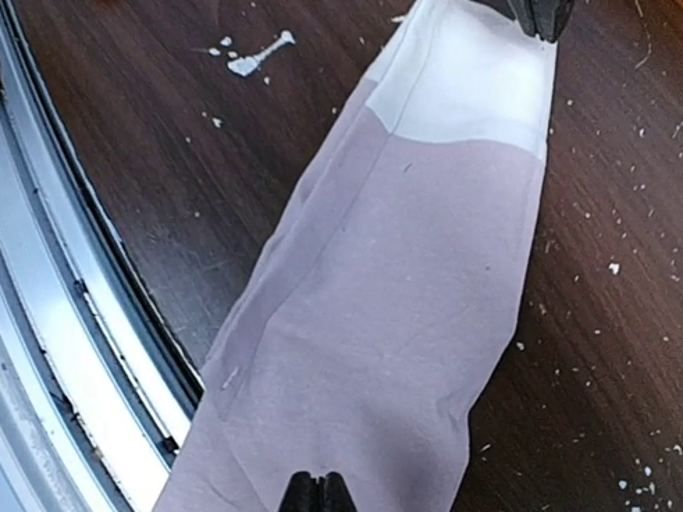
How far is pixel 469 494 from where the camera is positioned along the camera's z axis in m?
0.154

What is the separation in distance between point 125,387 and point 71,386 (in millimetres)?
24

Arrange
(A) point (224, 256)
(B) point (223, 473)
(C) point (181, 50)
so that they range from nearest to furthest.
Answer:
(B) point (223, 473) → (A) point (224, 256) → (C) point (181, 50)

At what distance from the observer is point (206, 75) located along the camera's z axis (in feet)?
0.622

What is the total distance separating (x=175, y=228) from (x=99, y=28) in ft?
0.397

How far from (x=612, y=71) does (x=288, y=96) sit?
158 mm

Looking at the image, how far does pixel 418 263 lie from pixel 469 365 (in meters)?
0.041

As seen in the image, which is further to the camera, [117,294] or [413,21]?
[413,21]

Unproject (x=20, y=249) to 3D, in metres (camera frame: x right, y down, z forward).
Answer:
(-0.138, -0.002, 0.171)

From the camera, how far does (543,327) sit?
16.7 centimetres

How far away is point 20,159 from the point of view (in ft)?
0.608

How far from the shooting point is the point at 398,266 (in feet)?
0.559

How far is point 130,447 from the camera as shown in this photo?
155 millimetres

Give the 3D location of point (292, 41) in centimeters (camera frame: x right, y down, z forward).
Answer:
(-2.1, -9.5, 19.4)

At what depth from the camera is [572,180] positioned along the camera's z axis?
0.593ft

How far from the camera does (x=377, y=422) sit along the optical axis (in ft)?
0.513

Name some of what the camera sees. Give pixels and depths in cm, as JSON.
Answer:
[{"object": "metal rail", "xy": [11, 256], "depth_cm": 17.0}, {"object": "long narrow pinkish-beige strip", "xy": [415, 284], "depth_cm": 16.9}]

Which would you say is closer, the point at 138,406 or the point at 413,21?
the point at 138,406
